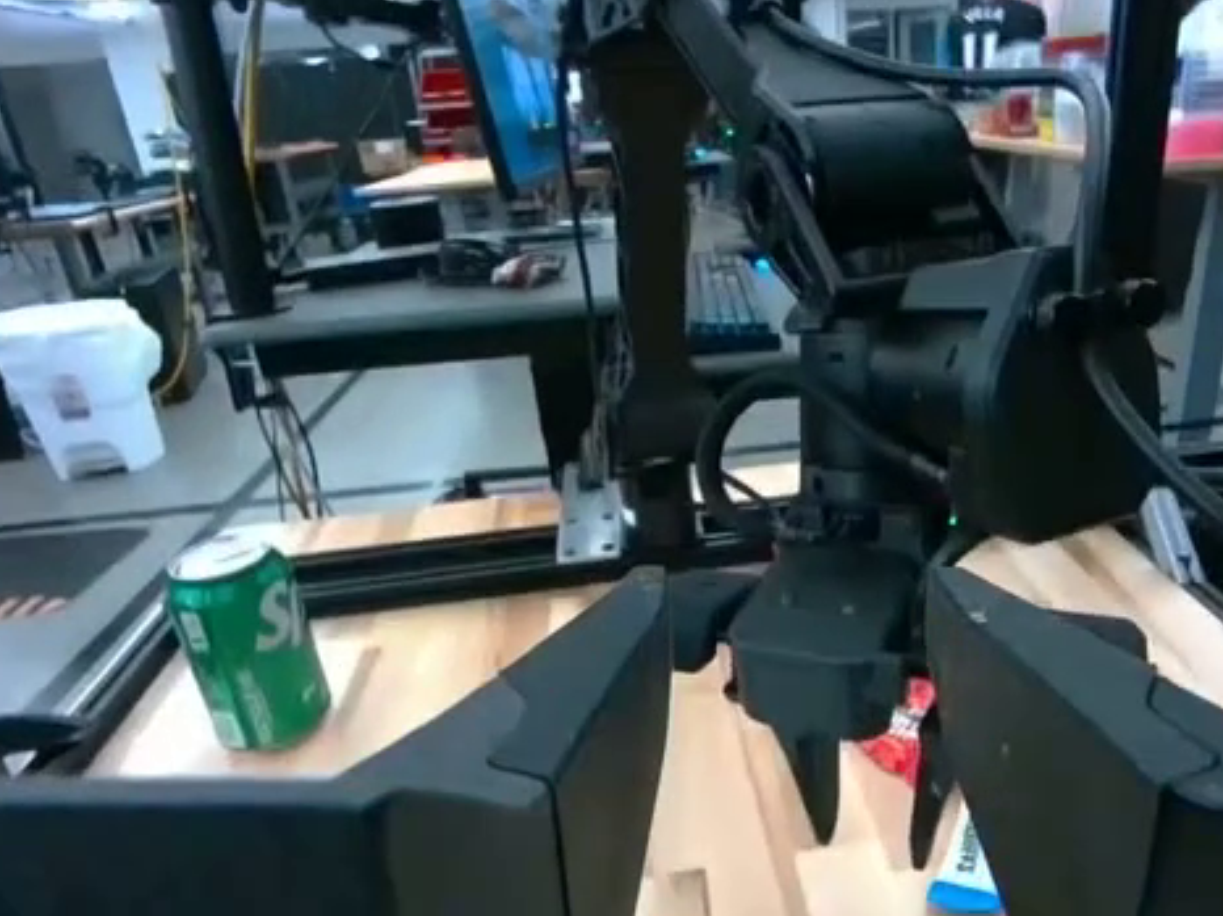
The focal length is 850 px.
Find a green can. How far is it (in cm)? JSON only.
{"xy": [234, 602], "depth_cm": 46.7}
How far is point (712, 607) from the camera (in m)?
0.329
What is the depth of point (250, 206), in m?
0.909
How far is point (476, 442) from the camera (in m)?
3.097
